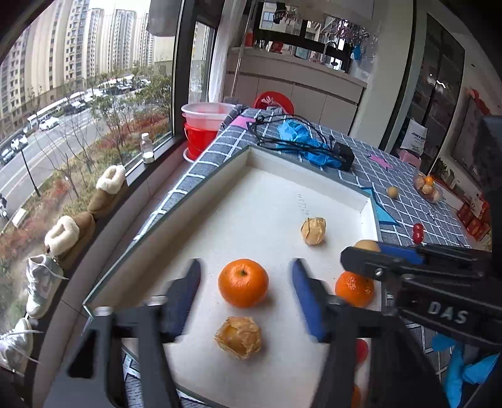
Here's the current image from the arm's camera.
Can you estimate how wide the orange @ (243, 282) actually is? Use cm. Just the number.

4

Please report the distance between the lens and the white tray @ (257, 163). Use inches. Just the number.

12

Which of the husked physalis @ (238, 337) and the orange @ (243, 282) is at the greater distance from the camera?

orange

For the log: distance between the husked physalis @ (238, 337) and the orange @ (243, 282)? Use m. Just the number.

0.04

